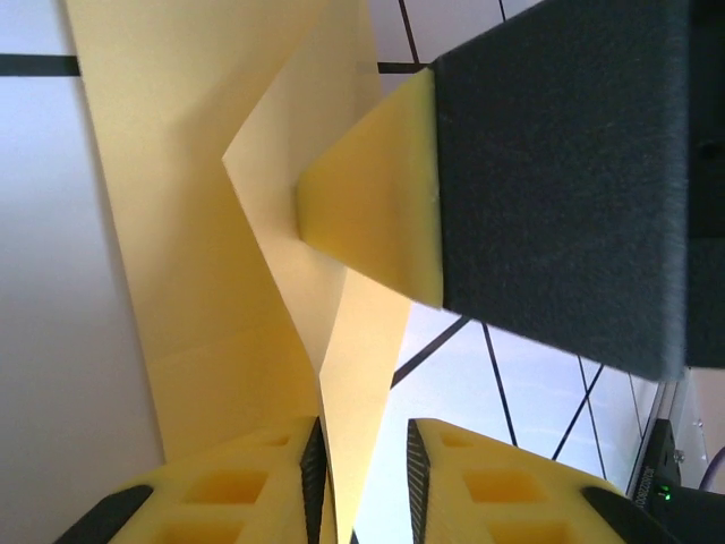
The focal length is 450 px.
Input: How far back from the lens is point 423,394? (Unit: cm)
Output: 15.7 cm
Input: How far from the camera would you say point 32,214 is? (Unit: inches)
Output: 3.1 in
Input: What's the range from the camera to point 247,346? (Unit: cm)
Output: 10.9 cm
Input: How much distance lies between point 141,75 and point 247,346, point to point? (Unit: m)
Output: 0.065 m
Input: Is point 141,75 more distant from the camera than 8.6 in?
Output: No
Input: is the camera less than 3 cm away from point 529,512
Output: No
